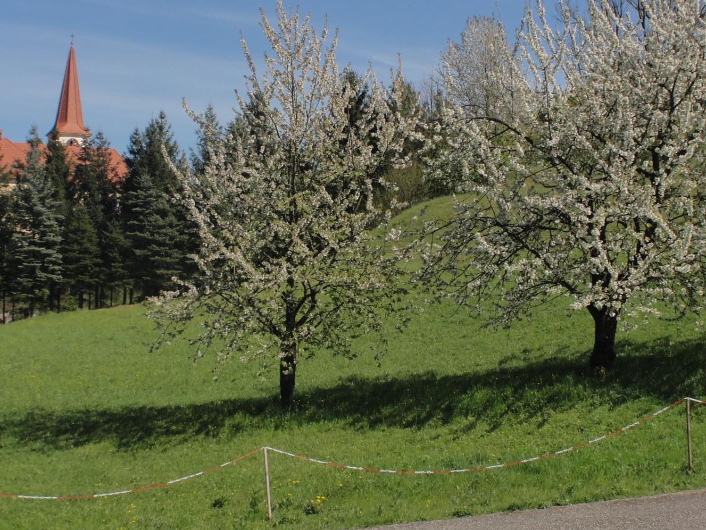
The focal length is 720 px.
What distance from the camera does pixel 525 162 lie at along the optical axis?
15.8m

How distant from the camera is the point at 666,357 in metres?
15.9

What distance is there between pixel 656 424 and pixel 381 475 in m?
4.98

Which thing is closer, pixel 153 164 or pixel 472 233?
pixel 472 233

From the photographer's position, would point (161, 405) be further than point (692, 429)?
Yes

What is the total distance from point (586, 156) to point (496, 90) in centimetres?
340

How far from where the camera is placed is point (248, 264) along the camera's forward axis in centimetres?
1616

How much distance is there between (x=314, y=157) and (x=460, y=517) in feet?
32.0

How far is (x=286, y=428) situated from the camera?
53.7 feet

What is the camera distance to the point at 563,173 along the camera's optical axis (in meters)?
14.7

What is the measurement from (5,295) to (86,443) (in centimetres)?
4854

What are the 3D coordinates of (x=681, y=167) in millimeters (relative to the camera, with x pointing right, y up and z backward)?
(6484, 1919, -14135)

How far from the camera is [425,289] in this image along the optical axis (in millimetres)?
16928

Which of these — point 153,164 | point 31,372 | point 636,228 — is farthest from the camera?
point 153,164

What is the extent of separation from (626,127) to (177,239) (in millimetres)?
49712

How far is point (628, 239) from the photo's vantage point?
14.4m

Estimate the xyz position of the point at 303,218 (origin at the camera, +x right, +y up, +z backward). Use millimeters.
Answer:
(-1167, 1095, -16815)

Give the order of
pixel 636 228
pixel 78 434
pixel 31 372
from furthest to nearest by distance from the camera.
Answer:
pixel 31 372, pixel 78 434, pixel 636 228

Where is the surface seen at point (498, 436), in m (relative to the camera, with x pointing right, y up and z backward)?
(2.81, -3.30, -14.08)

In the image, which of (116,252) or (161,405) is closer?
(161,405)

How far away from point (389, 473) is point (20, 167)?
7002cm

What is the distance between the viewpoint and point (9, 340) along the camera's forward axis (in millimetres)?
37862

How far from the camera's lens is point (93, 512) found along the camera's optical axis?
12.4 meters
